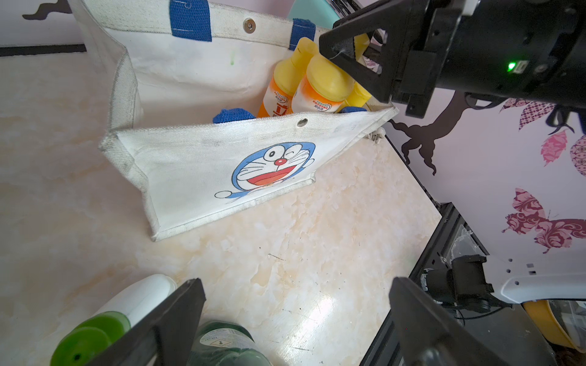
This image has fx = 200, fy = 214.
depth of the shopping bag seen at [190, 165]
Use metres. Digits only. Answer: 0.180
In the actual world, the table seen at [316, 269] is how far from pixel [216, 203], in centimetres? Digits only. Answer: 22.7
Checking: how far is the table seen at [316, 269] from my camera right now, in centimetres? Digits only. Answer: 39.7
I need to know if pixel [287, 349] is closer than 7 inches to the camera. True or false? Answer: false
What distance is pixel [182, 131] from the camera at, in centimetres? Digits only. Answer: 13.9
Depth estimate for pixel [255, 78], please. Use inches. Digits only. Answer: 11.6
